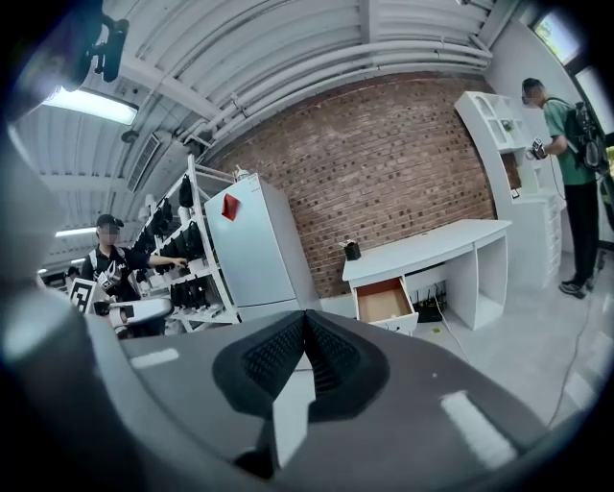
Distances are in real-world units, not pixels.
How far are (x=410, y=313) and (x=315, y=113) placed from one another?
194.6 cm

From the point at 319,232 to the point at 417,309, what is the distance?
1257 mm

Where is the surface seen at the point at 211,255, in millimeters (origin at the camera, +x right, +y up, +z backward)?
(-735, -119, -990)

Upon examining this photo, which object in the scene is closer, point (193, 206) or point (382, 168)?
point (193, 206)

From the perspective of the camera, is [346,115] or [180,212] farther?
[346,115]

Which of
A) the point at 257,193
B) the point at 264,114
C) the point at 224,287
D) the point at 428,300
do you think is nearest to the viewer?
the point at 257,193

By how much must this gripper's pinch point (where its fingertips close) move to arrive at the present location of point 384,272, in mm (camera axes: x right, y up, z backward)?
(429, -127, -624)

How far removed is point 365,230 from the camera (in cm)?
130.7

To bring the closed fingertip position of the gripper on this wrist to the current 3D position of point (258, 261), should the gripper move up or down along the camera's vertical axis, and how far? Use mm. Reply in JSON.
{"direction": "down", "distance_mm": 93}

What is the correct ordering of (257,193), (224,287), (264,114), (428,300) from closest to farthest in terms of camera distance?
(257,193)
(224,287)
(428,300)
(264,114)

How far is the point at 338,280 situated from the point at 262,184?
1.12 meters

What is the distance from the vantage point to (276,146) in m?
1.44

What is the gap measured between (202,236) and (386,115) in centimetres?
203.6

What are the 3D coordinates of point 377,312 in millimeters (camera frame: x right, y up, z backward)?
(425, -443, -773)

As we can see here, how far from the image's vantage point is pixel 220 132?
132.1 cm

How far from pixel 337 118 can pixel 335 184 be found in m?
0.73

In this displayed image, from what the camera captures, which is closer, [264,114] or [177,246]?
[177,246]

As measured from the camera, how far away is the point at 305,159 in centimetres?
138.0

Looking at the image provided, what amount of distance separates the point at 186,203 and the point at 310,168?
46.10 inches

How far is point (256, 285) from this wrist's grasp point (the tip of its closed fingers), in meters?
0.94

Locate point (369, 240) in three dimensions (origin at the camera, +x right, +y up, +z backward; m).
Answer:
(0.590, -0.010, -1.305)

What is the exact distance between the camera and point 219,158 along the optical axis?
5.498 feet

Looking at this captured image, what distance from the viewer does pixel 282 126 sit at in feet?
4.58

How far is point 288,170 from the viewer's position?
143.9cm

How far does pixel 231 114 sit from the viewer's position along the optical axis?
3.952ft

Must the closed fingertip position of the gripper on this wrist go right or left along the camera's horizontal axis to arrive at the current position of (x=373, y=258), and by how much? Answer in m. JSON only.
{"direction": "right", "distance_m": 0.500}

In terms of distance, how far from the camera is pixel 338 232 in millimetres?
1378
